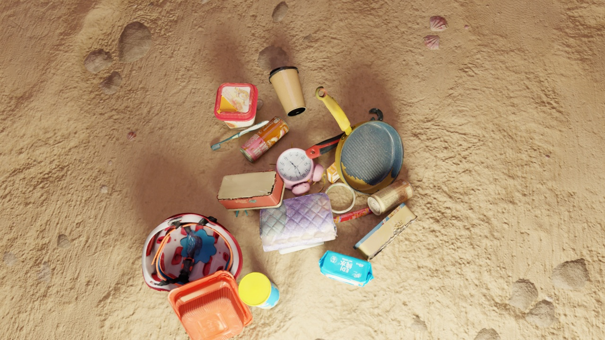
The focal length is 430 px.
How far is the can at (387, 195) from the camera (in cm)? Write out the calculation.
Edges: (369, 208), (411, 185)
Actual span across the view: about 12.7 cm
Span in the image = sqrt((411 - 369)^2 + (208 - 185)^2) = 48 px
Depth = focal length * actual span / span in the image = 430 * 12.7 / 48 = 113.8 cm
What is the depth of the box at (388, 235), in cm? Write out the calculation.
Edges: (361, 253), (410, 209)
Actual span across the view: about 16.7 cm
Span in the image = sqrt((410 - 361)^2 + (253 - 209)^2) = 66 px
Depth = focal length * actual span / span in the image = 430 * 16.7 / 66 = 108.8 cm
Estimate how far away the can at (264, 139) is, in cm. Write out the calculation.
Edges: (244, 156), (284, 121)
Actual span across the view: about 15.2 cm
Span in the image = sqrt((284 - 244)^2 + (156 - 121)^2) = 53 px
Depth = focal length * actual span / span in the image = 430 * 15.2 / 53 = 123.3 cm
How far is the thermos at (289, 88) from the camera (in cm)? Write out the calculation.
Edges: (281, 67), (292, 116)
Actual span across the view: about 14.8 cm
Span in the image = sqrt((292 - 281)^2 + (116 - 67)^2) = 50 px
Depth = focal length * actual span / span in the image = 430 * 14.8 / 50 = 127.3 cm
